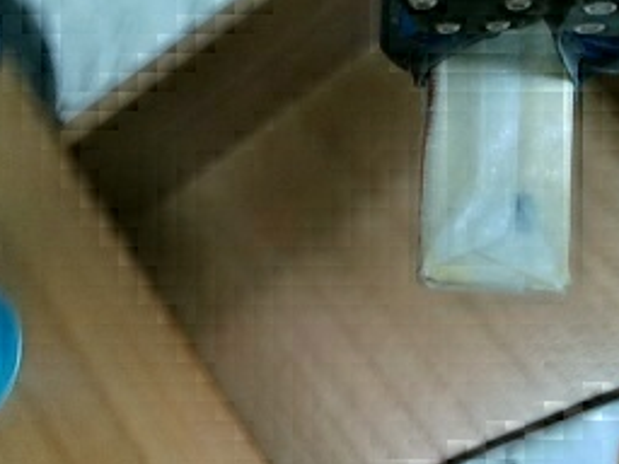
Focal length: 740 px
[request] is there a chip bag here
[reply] no
